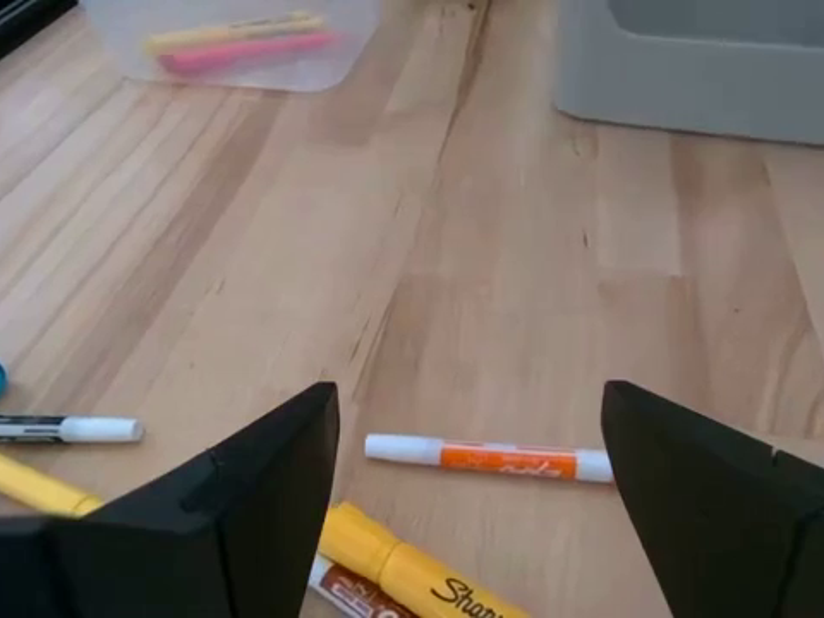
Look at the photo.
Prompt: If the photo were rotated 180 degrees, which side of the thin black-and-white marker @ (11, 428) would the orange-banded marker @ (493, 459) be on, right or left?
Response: left

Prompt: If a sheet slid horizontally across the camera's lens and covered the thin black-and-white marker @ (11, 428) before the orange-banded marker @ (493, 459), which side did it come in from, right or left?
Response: left

